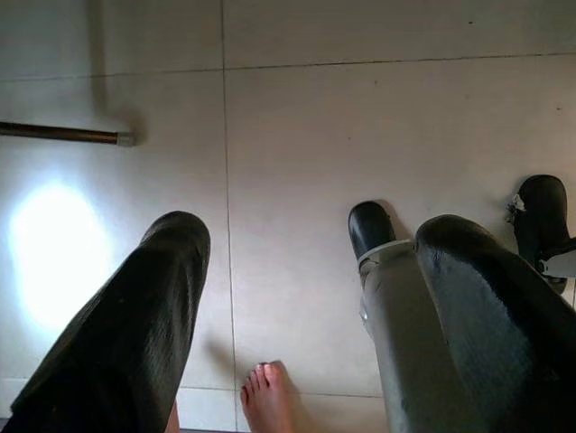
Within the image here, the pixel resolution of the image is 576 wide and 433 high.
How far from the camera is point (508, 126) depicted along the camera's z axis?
0.59 metres

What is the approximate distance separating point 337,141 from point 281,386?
451 mm

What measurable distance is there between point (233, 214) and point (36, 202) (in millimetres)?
389

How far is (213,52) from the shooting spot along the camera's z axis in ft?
2.09

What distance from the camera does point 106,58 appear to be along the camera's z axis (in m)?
0.66

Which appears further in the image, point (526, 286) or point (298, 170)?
point (298, 170)

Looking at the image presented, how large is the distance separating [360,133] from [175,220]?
56.0 centimetres

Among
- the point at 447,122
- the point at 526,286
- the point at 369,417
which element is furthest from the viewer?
the point at 369,417

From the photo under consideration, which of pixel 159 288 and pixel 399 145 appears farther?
pixel 399 145

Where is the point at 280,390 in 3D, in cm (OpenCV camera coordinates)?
(-1.4, 31.7, 67.4)

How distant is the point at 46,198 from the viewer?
709mm

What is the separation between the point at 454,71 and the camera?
588mm

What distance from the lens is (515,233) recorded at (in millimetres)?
592

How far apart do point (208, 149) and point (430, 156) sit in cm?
37.7

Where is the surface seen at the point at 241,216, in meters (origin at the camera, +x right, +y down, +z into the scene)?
(-0.083, 0.000, 0.661)

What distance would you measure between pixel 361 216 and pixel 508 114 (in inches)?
11.22

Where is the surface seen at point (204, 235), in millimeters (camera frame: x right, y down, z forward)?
(-23, 5, 101)

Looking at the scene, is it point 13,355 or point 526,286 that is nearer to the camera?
point 526,286

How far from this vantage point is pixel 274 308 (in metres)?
0.68

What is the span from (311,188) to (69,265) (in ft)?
1.61

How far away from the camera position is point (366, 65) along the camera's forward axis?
1.983 feet

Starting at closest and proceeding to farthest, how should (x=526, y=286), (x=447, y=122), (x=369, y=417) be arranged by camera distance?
(x=526, y=286) < (x=447, y=122) < (x=369, y=417)

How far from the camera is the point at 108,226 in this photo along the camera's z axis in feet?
2.28
